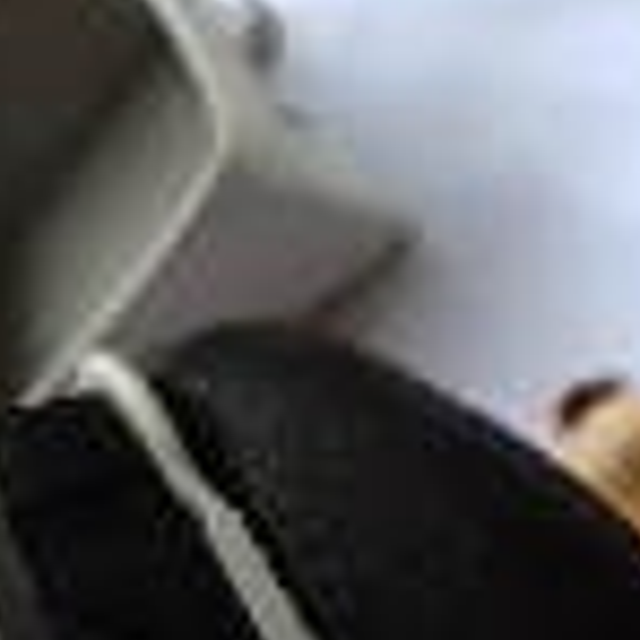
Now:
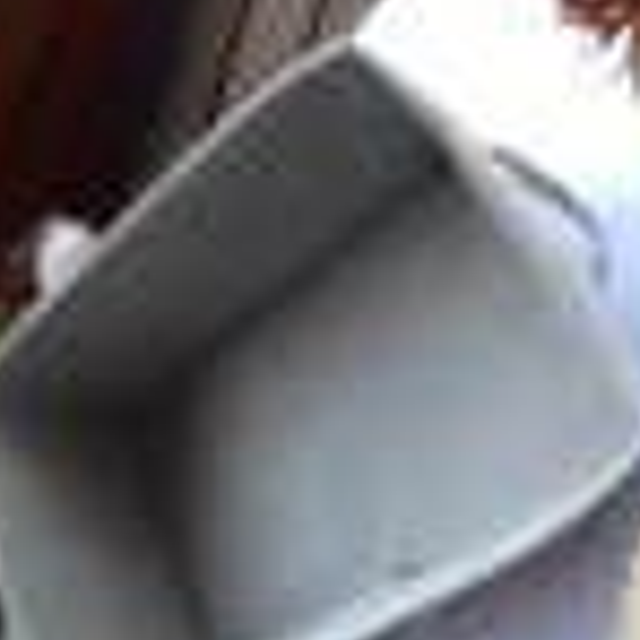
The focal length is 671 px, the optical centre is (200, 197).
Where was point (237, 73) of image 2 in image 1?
out of view
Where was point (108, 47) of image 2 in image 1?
out of view
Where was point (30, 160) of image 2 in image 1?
out of view
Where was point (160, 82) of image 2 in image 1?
out of view
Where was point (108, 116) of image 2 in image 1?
out of view
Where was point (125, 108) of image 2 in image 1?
hidden
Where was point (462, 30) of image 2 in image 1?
out of view
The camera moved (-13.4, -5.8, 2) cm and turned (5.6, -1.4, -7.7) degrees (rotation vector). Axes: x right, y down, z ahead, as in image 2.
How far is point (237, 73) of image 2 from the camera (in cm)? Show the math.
In image 1: out of view, so can't triangulate
Depth: about 108.1 cm
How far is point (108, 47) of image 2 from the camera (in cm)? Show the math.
In image 1: out of view, so can't triangulate
Depth: about 122.9 cm
